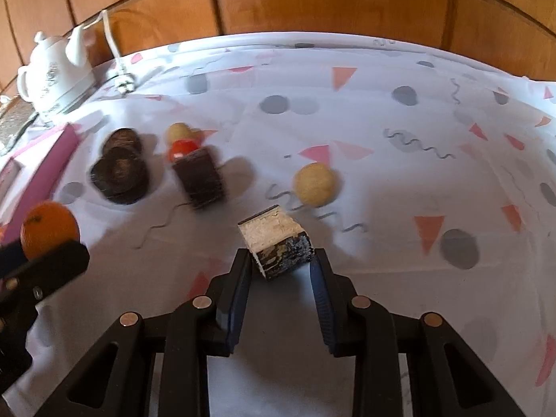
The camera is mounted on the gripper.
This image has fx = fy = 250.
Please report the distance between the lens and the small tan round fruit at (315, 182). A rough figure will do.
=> approx. 14 cm
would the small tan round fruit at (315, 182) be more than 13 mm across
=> yes
